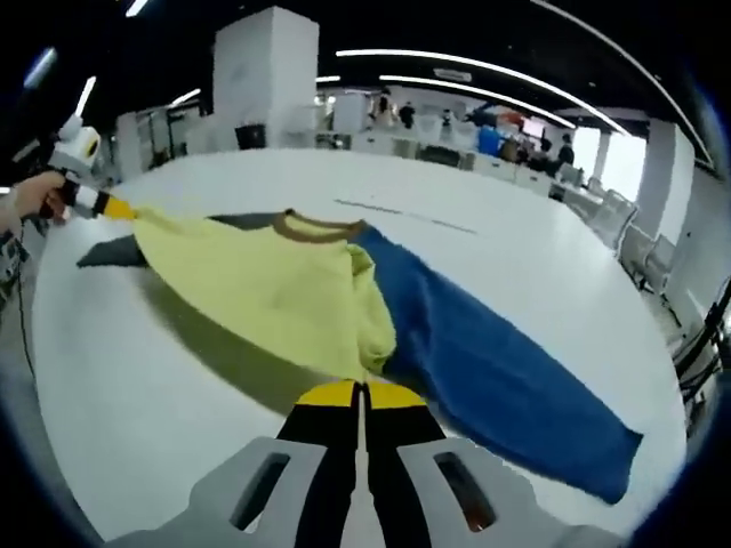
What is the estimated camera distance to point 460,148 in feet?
6.047

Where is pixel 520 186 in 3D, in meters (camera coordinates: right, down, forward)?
(1.441, -0.795, 1.745)

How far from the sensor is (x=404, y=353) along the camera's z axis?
166 millimetres

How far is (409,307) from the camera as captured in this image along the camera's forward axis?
20.9 centimetres

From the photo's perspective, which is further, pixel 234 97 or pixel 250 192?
pixel 234 97

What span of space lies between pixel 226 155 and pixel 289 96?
202.6 centimetres

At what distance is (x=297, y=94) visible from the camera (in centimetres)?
237.9

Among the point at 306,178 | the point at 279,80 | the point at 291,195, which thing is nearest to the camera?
the point at 291,195

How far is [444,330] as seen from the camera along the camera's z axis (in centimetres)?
18.8

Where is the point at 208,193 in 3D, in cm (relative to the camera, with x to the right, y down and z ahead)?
(-37.5, -19.9, 48.7)

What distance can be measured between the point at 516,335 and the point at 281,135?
118.95 inches

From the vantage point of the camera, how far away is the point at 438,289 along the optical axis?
0.234 meters

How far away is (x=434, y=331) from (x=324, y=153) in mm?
907

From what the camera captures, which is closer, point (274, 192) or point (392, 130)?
point (274, 192)

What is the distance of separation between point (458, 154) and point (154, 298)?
3308mm

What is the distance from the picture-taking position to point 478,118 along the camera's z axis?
434.5cm

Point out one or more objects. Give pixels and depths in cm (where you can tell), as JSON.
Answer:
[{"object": "blue sleeve", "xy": [503, 388], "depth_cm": 14.5}, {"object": "colour-block sweatshirt", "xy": [343, 297]}]

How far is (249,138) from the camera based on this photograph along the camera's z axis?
1.976 meters
